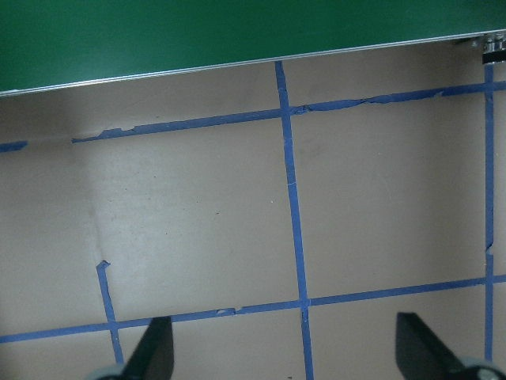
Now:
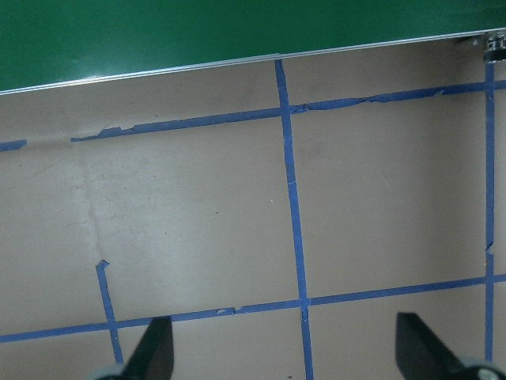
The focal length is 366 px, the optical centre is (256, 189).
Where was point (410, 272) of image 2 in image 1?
[410, 273]
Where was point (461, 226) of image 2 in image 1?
[460, 227]
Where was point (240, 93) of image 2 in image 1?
[240, 94]
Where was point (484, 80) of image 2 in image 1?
[483, 81]
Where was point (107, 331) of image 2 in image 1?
[108, 331]
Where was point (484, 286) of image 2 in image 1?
[483, 286]
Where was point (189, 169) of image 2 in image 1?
[189, 170]
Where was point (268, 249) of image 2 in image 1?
[268, 250]
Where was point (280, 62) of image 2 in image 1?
[280, 63]
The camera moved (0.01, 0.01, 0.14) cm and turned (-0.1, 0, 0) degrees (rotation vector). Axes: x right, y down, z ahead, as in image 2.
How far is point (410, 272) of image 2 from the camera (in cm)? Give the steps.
Same point in image 1: (410, 273)
Lens distortion: small
With the camera's turn undone = (410, 273) rotated by (0.1, 0, 0) degrees = (410, 272)
Disparity in x = 410 − 410 = 0 px, too small to triangulate
Depth ≈ 46.3 cm
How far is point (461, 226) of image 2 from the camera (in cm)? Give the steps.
Same point in image 1: (460, 227)
Lens distortion: small
With the camera's turn undone = (460, 227) rotated by (0.1, 0, 0) degrees = (460, 226)
Disparity in x = 460 − 461 = -1 px, too small to triangulate
Depth ≈ 45.4 cm
